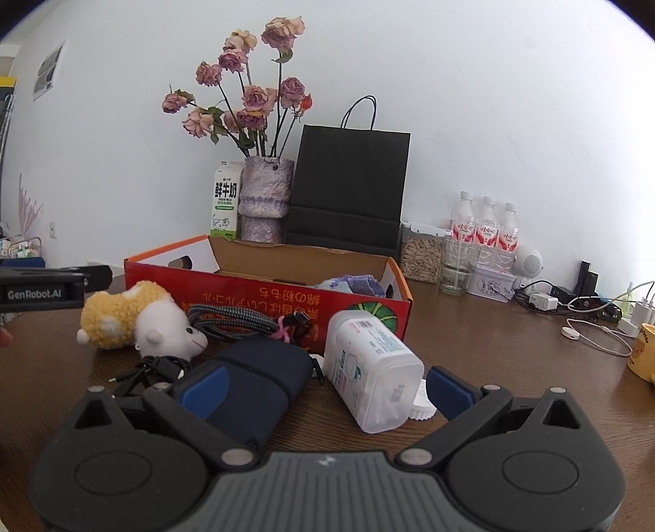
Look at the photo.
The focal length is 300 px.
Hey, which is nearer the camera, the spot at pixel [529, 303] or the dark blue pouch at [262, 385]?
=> dark blue pouch at [262, 385]
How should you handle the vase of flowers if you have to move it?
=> Grip the vase firmly around its body, keep it upright and move it slowly so the flowers aren't knocked.
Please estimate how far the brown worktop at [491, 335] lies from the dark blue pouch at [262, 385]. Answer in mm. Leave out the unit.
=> 369
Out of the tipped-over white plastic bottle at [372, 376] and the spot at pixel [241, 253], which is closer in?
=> tipped-over white plastic bottle at [372, 376]
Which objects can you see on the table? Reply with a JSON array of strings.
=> ["vase of flowers", "paper bag with handles", "carton", "open cardboard box", "plush toy", "coiled cable", "dark pouch", "plastic bottle", "clear drink bottles", "jar", "power strip", "white cables", "mug"]
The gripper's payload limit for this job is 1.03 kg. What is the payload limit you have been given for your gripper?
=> The gripper's payload limit is 1.03 kg.
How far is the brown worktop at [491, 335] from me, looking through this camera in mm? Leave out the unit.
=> 416
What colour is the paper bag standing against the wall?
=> Black
